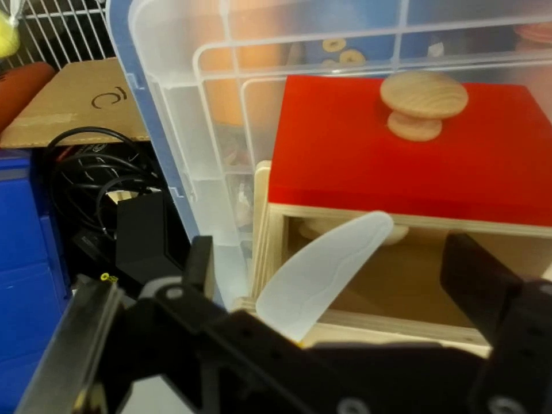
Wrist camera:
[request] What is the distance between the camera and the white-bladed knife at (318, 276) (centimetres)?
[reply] 16.0 cm
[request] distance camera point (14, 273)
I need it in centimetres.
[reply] 43.9 cm
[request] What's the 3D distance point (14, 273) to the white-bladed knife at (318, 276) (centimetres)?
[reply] 41.0 cm
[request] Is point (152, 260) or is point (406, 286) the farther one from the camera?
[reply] point (152, 260)
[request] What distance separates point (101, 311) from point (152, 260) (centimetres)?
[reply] 35.8 cm
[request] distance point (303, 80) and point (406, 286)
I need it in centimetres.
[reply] 12.5 cm
